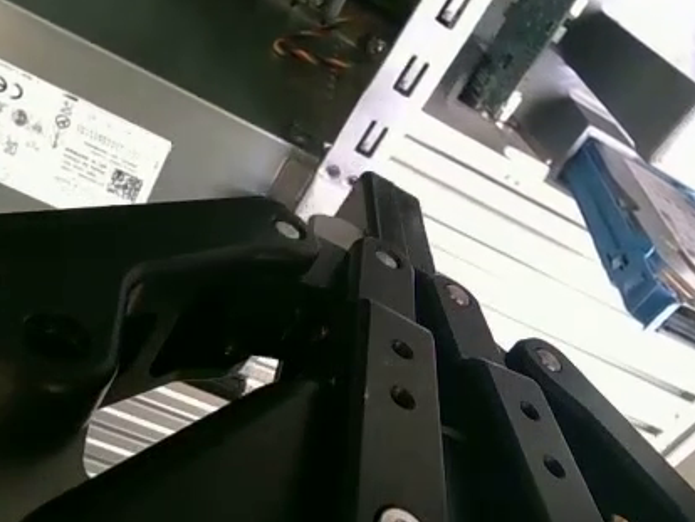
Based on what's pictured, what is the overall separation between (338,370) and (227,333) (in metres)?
0.02

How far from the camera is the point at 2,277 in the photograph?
2.91 inches

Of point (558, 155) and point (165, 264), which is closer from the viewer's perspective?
point (165, 264)

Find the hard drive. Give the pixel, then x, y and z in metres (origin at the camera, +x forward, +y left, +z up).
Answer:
(679,249), at (0.284, -0.144, 0.005)

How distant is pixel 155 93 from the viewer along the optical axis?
204 millimetres

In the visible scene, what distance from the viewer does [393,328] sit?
95 mm

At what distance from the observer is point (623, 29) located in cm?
30.2

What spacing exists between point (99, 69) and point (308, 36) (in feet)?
0.37

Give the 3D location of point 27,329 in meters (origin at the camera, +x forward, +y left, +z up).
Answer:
(0.070, 0.033, -0.007)

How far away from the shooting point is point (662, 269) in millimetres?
260

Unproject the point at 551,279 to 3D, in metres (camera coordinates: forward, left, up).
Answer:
(0.430, -0.133, -0.012)

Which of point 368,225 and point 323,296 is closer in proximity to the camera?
point 323,296

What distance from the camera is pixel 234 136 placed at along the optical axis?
0.693ft

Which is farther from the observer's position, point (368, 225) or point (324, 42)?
point (324, 42)

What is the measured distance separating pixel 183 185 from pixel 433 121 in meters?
0.19

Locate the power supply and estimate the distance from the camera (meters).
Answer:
[76,96], 0.205 meters

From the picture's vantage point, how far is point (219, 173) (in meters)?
0.22

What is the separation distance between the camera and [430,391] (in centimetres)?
8.6
